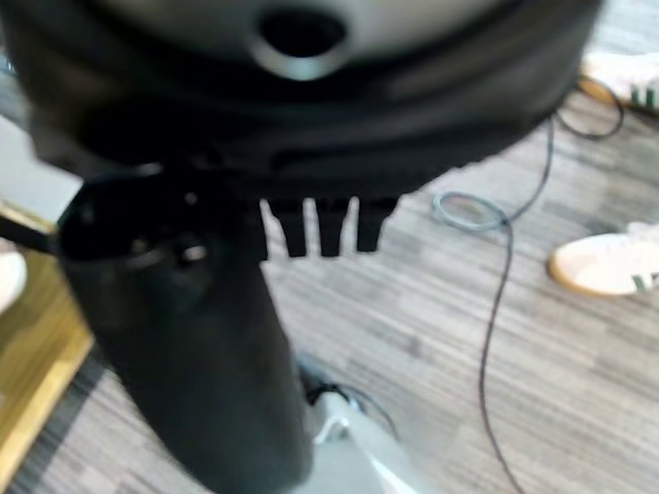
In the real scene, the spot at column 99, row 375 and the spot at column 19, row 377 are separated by 12.2 centimetres, point to point.
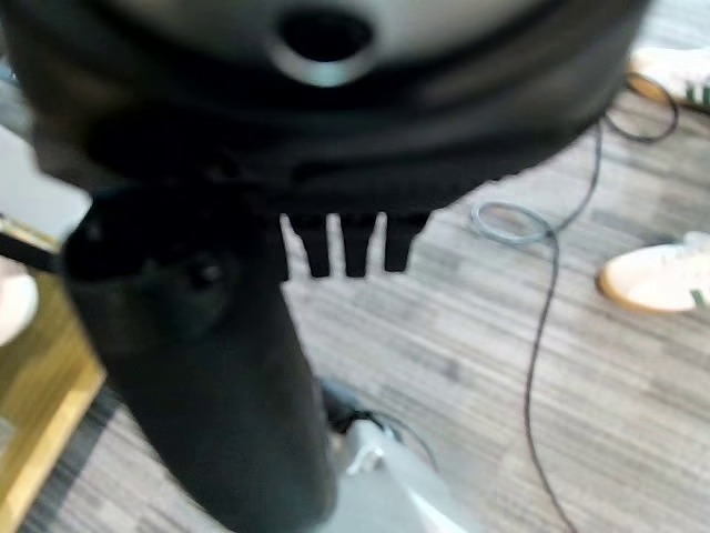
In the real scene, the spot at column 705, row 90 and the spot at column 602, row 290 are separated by 42.1 centimetres, point to point.
